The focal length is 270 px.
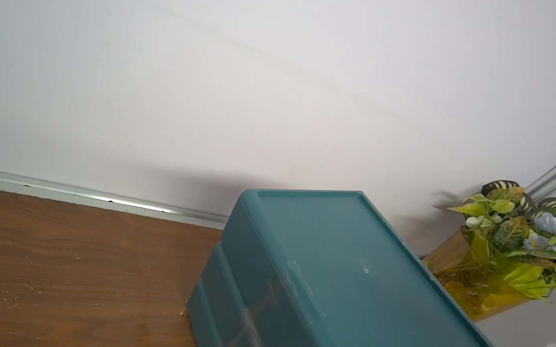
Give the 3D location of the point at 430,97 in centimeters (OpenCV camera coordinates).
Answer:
(24.0, -11.1, 49.1)

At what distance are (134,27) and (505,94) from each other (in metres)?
0.58

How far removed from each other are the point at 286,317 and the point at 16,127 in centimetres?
44.6

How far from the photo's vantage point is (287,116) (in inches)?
17.58

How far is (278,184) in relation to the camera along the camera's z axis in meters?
0.53

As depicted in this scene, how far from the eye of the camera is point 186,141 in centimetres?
42.7

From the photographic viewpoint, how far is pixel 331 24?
15.13 inches

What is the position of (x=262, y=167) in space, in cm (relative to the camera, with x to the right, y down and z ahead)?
(-3.2, -0.8, 49.5)

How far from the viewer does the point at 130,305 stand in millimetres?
321

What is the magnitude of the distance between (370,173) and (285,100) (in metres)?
0.24

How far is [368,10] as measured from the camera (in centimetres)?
38.7

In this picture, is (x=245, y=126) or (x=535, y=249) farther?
(x=535, y=249)

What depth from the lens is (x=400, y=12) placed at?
0.40 m

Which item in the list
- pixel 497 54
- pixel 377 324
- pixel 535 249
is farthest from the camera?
pixel 535 249

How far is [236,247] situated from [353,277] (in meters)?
0.11

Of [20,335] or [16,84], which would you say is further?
[16,84]

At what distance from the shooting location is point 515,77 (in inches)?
20.06

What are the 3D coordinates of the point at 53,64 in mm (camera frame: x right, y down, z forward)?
(-288, -132, 321)

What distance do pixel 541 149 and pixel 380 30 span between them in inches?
18.40

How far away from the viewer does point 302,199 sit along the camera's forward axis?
11.48 inches

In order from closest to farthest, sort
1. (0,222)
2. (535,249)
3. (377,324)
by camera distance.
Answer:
(377,324)
(0,222)
(535,249)

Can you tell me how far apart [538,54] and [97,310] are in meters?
0.72
